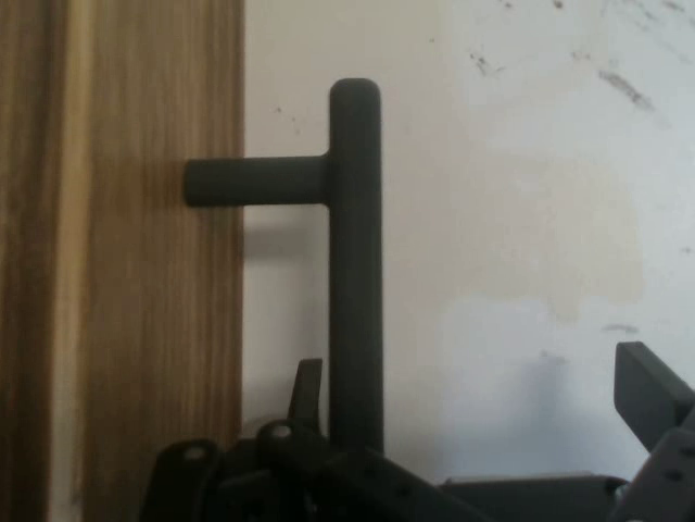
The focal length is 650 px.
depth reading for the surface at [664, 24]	24.3 cm
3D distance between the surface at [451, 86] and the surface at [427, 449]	13.5 cm
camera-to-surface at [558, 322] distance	23.6 cm
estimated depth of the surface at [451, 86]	25.1 cm
